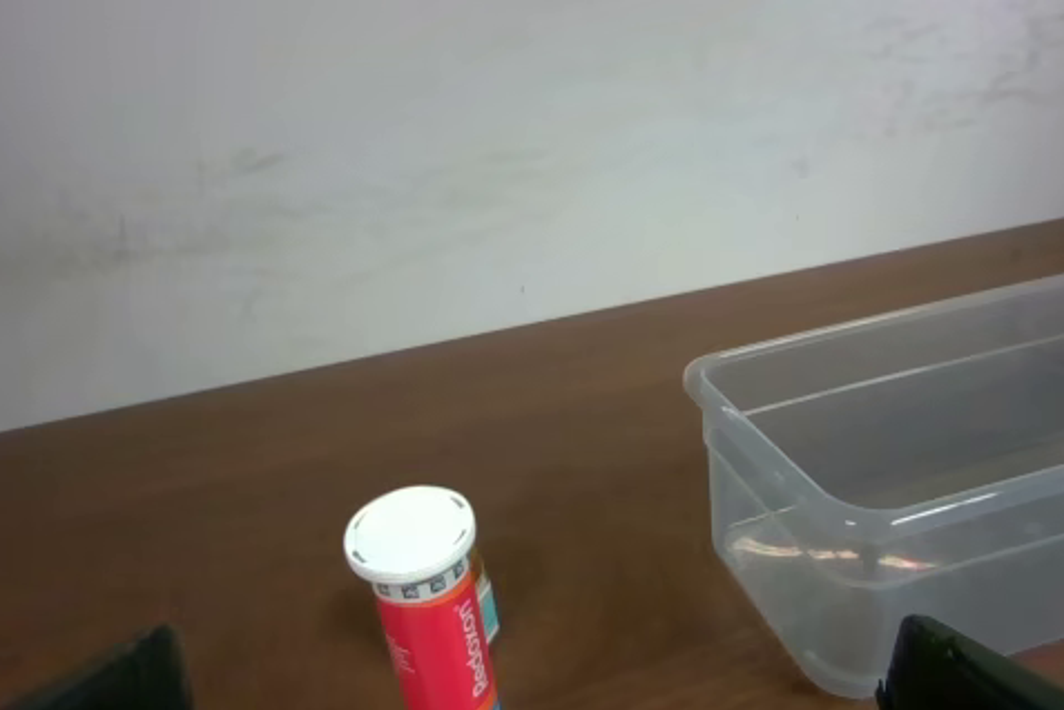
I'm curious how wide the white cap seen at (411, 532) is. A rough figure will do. Maybe 3cm.
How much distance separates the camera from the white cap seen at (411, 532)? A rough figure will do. I'd say 18cm.
